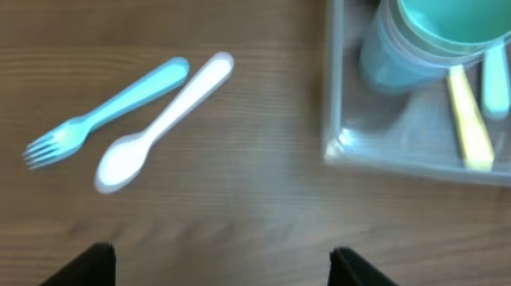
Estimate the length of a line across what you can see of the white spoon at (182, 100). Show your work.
True size ≈ 16.9 cm
Edge pixels: (96, 187), (230, 53)
Size in the image = √((230 - 96)² + (187 - 53)²) = 190 px
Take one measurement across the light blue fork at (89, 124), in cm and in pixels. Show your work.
True size ≈ 16.9 cm
Edge pixels: (28, 163), (188, 63)
Size in the image = √((188 - 28)² + (163 - 63)²) = 189 px
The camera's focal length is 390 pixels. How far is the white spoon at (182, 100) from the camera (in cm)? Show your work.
Depth = focal length · true size / size in the image = 390 · 16.9 / 190 = 34.7 cm
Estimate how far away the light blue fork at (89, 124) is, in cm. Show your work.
Depth = focal length · true size / size in the image = 390 · 16.9 / 189 = 34.9 cm
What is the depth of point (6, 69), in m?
0.367
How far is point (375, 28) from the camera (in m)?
0.276
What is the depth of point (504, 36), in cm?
22.6
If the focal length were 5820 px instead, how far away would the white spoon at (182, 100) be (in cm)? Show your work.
Depth = focal length · true size / size in the image = 5820 · 16.9 / 190 = 517.7 cm
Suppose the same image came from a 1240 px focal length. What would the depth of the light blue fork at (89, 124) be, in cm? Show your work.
Depth = focal length · true size / size in the image = 1240 · 16.9 / 189 = 110.9 cm
